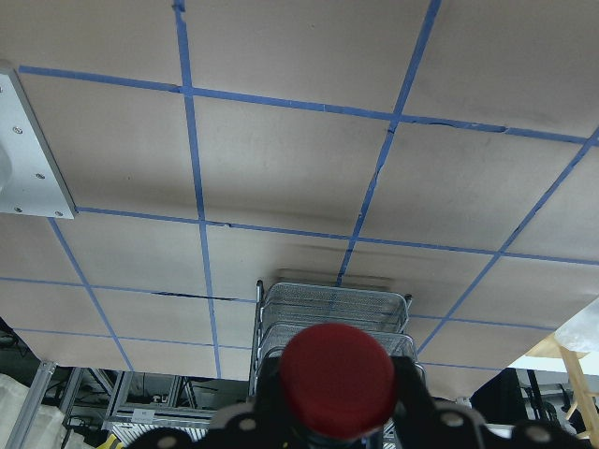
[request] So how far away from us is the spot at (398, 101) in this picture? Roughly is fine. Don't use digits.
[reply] forty-eight centimetres
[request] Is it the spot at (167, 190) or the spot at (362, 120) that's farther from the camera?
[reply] the spot at (167, 190)
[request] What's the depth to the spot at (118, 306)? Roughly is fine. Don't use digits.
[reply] ninety-one centimetres
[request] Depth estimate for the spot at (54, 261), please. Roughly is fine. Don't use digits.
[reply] seventy-eight centimetres
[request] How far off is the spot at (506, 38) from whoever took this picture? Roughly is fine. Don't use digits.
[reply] forty-two centimetres
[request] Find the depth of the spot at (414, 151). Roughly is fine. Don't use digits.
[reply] fifty-four centimetres
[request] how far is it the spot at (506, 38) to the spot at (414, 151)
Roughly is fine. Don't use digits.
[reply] sixteen centimetres
